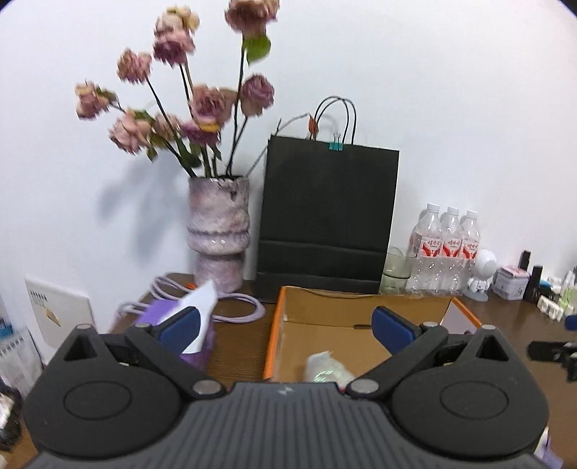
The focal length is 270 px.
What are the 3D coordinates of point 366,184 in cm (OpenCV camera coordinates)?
(15.0, -10.9, 48.2)

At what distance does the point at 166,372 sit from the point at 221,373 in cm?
30.9

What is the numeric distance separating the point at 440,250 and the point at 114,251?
858 mm

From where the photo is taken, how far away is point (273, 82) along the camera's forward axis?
0.53 m

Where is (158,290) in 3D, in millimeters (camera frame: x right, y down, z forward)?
(-252, 94, 483)

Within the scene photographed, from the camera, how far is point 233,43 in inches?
19.77

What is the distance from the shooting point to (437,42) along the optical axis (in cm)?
47.1

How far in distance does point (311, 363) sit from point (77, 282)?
2.706 ft

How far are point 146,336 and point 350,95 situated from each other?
61.3 cm

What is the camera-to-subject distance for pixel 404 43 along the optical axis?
48.2 cm

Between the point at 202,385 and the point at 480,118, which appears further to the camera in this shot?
the point at 480,118

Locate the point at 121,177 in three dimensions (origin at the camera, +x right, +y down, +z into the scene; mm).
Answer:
(-435, -171, 599)

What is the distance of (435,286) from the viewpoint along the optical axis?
0.62 m

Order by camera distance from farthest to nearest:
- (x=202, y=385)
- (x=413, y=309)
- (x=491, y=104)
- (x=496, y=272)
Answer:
(x=496, y=272) → (x=491, y=104) → (x=413, y=309) → (x=202, y=385)

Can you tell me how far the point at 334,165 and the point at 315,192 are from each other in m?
0.06

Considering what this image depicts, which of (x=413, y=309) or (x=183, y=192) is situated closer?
(x=413, y=309)

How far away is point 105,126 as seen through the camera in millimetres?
559

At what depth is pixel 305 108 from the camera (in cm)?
54.5

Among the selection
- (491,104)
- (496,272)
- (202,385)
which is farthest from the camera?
(496,272)

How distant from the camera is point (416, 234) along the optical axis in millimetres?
591

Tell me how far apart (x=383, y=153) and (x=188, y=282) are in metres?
0.50

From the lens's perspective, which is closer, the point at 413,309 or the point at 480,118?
the point at 413,309

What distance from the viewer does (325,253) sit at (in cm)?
51.7
